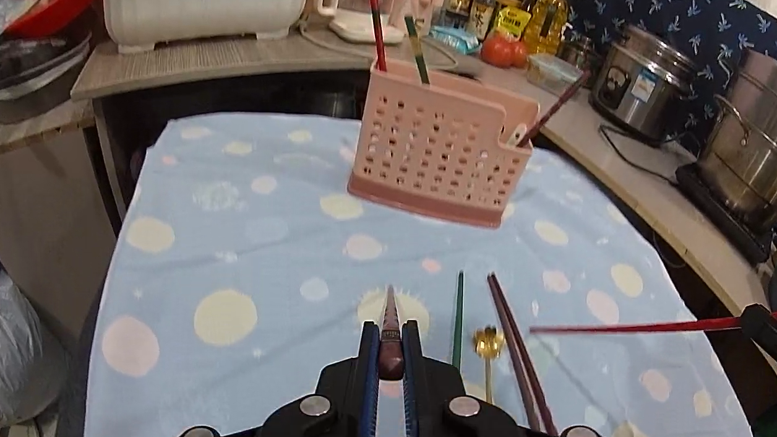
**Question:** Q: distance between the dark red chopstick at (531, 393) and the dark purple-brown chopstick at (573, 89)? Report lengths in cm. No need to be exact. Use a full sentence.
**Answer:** Between the dark red chopstick at (531, 393) and the dark purple-brown chopstick at (573, 89), the distance is 33 cm.

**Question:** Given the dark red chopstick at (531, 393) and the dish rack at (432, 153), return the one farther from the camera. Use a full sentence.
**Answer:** In this photo, of the dark red chopstick at (531, 393) and the dish rack at (432, 153), the more distant one is the dish rack.

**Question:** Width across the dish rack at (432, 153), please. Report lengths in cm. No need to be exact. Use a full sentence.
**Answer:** From the image, the width of the dish rack at (432, 153) is estimated at 18 cm.

